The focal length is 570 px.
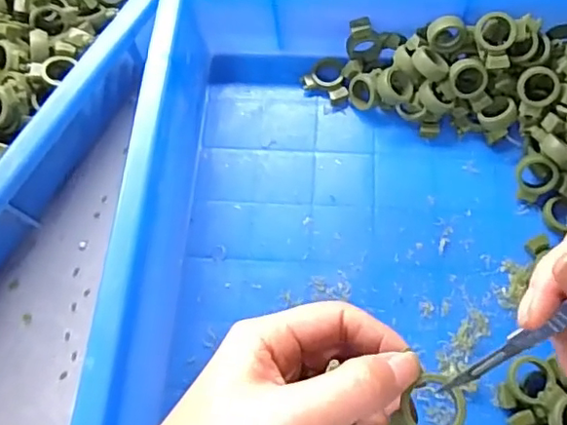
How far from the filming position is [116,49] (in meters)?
0.38

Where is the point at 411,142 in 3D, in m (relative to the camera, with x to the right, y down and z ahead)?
(0.095, -0.053, 0.411)

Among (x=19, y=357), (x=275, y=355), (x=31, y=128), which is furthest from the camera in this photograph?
(x=19, y=357)

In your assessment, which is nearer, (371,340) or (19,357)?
(371,340)

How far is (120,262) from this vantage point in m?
0.32

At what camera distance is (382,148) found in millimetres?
413

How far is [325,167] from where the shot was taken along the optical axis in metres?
0.41

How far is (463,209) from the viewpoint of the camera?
1.281ft

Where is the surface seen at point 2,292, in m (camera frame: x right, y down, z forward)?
(-0.193, 0.053, 0.411)

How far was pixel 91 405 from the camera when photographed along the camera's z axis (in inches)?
11.93

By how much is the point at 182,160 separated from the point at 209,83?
3.16 inches

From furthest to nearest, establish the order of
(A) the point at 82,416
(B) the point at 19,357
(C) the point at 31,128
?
(B) the point at 19,357 > (C) the point at 31,128 > (A) the point at 82,416

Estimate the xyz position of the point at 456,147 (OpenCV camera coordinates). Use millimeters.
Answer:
(127, -49, 407)

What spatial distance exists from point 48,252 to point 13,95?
0.12 meters

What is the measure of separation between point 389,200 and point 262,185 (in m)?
0.09

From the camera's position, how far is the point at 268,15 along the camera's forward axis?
1.332 ft

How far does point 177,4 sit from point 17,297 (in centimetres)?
23.1

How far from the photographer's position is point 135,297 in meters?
0.33

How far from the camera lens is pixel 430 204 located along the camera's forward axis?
39.5cm

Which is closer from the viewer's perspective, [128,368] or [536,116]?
[128,368]

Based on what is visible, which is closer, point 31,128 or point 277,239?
point 31,128

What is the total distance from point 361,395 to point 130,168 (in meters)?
0.19

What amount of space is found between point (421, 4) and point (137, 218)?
24.2 centimetres
